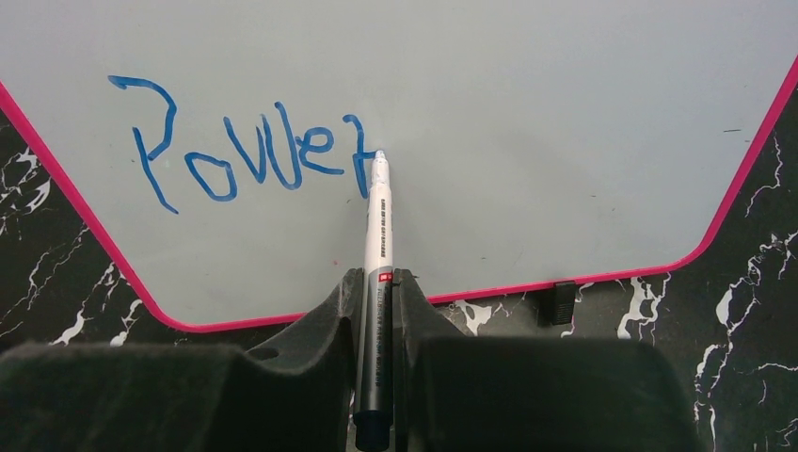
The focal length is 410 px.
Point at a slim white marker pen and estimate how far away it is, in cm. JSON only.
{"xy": [373, 416], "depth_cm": 9.5}
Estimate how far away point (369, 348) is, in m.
0.110
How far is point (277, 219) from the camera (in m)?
0.206
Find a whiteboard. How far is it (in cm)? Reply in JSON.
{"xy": [561, 115], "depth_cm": 18.9}
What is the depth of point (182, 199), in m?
0.195
